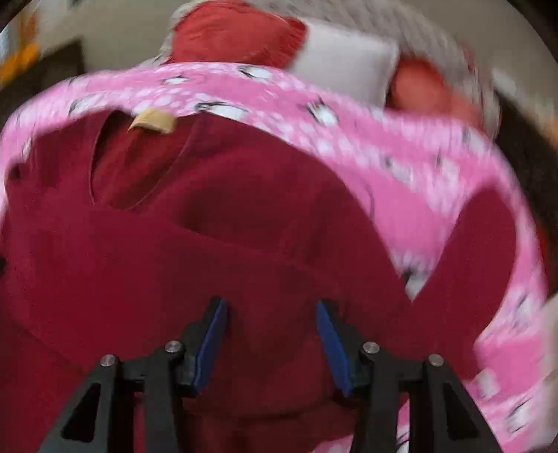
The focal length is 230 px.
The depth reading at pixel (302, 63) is 466 millimeters.
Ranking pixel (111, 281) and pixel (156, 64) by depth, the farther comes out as pixel (156, 64).
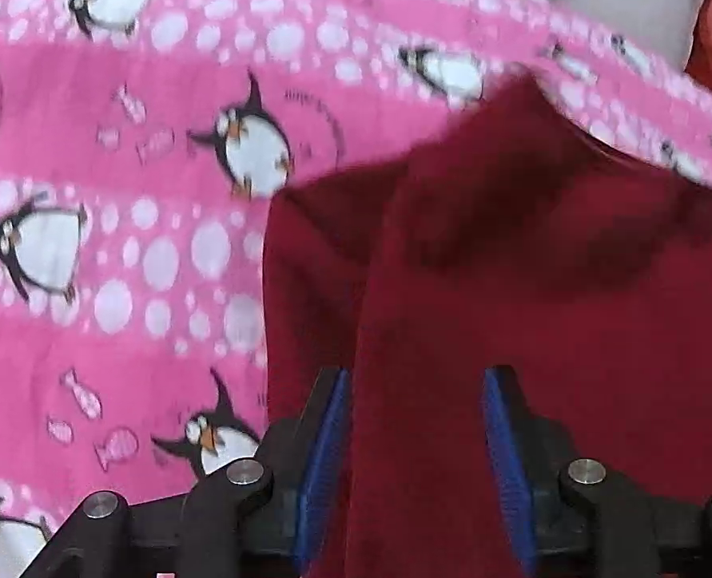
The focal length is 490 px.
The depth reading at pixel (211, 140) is 213 millimeters.
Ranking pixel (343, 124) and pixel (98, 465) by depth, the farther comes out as pixel (343, 124).
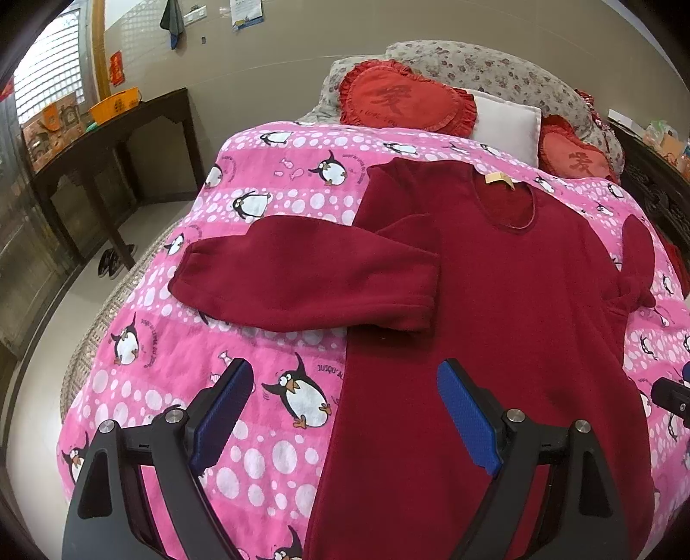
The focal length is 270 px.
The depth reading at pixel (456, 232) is 269 millimeters.
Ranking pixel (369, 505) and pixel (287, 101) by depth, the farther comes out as pixel (287, 101).
